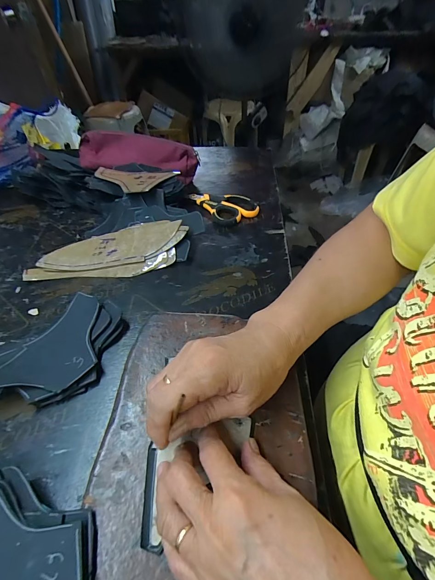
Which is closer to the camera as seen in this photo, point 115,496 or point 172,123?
point 115,496

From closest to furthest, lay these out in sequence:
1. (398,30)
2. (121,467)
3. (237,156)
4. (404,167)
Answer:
(121,467) < (237,156) < (404,167) < (398,30)

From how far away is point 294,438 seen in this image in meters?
0.253

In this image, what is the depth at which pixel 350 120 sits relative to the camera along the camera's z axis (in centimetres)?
155.9

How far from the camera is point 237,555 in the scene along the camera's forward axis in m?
0.157

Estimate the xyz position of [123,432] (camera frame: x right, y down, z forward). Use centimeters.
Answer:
(-8.2, 12.5, 26.2)

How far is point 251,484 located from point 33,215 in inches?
22.45

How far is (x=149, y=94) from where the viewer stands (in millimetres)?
1991

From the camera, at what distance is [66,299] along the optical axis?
0.401 meters

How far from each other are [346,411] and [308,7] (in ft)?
6.587

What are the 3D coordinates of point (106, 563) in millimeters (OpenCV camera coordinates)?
(-75, 186, 203)

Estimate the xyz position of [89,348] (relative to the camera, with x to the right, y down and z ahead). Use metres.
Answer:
(-0.140, 0.064, 0.328)

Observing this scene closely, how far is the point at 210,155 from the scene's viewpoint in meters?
0.674

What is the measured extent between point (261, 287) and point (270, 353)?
0.563 feet

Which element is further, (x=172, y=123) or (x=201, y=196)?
(x=172, y=123)

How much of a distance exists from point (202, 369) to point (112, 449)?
121mm

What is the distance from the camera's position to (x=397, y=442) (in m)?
0.219

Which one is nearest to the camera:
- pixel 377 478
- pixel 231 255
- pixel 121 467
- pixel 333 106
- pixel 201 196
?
pixel 377 478

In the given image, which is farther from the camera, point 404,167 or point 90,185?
point 404,167

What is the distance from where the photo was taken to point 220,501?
174 mm

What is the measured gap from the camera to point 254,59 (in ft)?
4.116

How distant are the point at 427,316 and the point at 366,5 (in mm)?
2104

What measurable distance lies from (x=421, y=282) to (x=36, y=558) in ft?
1.052
